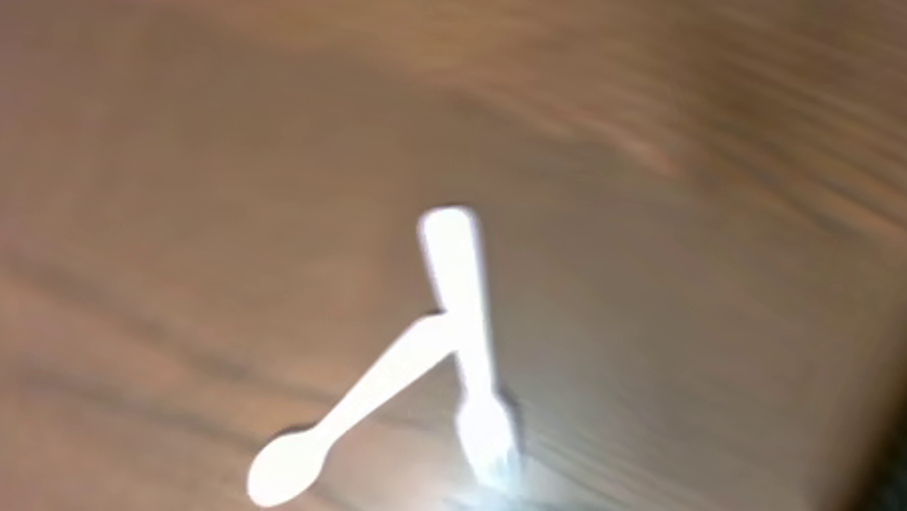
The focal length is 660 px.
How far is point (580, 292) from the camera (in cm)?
36.6
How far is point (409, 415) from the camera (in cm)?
38.1
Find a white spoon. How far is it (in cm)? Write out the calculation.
Pixel: (290, 459)
Endpoints: (251, 499), (446, 315)
Size in pixels = √((446 − 251)² + (499 − 315)²) = 268 px
True size ≈ 16.5 cm
Distance = focal length × true size ÷ size in pixels = 660 × 16.5 ÷ 268 = 40.6 cm
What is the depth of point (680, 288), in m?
0.359
